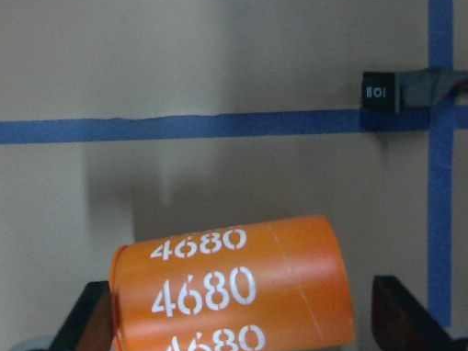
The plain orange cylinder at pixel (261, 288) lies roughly 0.9 inches from the fingertips.
